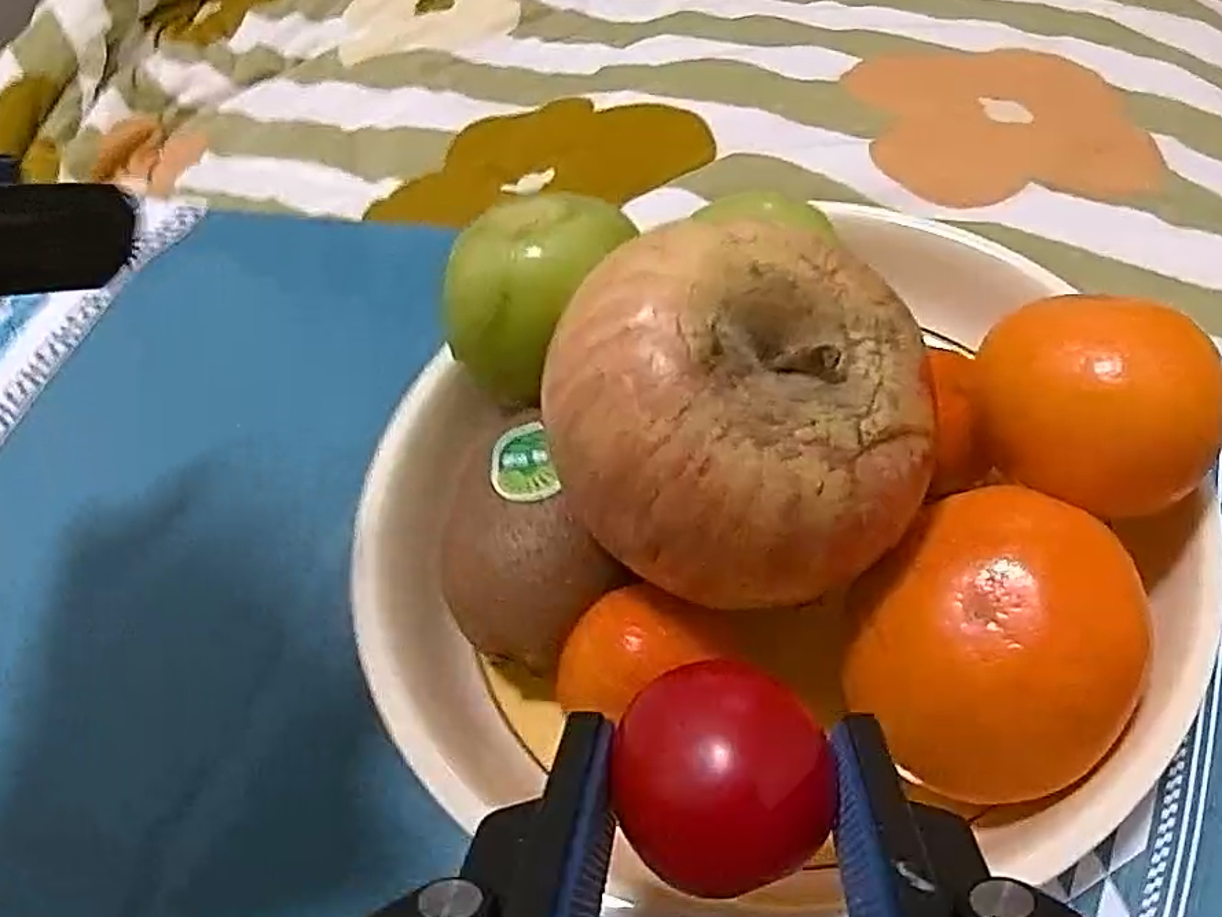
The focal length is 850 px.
1. Would the red cherry tomato at [718, 766] have a smaller row number than the brown apple in an image array where row 0 is the top?
No
2. Tap the brown apple on its side farthest from the small orange fruit at [1100, 400]. Does it scoot right or left as the camera sees it?
Right
3. Suppose the small orange fruit at [1100, 400] stays put and the kiwi gets nudged toward it. Seen from the camera, does the kiwi slide left or right?
Right
4. If this photo is mirrored horizontally, which side of the kiwi will the brown apple be on, left or right?
Left
